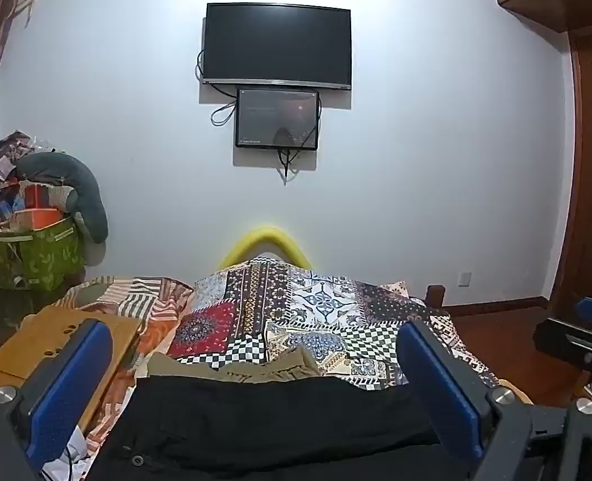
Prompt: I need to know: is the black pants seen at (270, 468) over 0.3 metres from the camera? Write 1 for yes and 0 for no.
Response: 1

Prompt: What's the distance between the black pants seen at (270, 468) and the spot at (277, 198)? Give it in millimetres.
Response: 1479 millimetres

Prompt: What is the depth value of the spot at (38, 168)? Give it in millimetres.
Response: 1370 millimetres

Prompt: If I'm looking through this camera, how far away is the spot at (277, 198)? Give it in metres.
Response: 1.768 metres

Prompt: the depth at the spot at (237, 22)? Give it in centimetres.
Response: 143.0 centimetres

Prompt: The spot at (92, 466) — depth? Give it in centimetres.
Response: 33.0 centimetres

